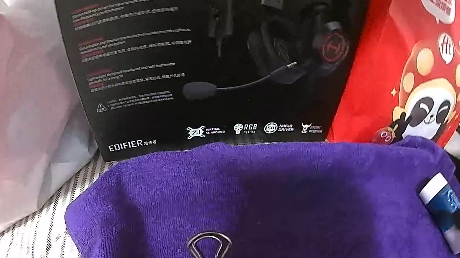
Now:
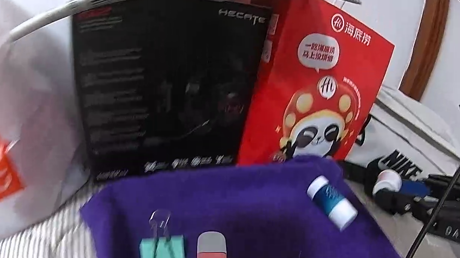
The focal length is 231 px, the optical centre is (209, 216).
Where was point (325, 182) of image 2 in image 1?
[444, 183]
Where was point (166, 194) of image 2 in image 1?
[225, 184]
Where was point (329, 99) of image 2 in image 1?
[447, 64]
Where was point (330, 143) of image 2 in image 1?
[437, 125]
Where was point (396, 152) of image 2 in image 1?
out of view
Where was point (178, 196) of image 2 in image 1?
[246, 189]
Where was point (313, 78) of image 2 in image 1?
[434, 30]
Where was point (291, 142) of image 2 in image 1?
[405, 115]
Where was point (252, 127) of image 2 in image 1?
[359, 83]
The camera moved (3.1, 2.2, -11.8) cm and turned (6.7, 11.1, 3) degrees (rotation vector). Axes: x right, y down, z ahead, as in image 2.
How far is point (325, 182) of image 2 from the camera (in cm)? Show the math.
Match in image 1: (444, 183)
Lens distortion: too large to triangulate
Estimated depth ≈ 29.4 cm
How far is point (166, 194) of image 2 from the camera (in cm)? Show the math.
Match in image 1: (225, 184)
Lens distortion: small
Corrected for the turn = (225, 184) rotated by (-6.7, -11.1, -3) degrees = (179, 212)
Shift in y = 212 - 194 = 18 px
Pixels from centre = 212 - 216 = -4 px
Depth = (focal length · move down - pixels from centre · move ahead) / shift = (231 · 2.2 - (-4) · (-11.8)) / 18 = (508.2 - 47.2) / 18 = 461 / 18 = 25.6 cm
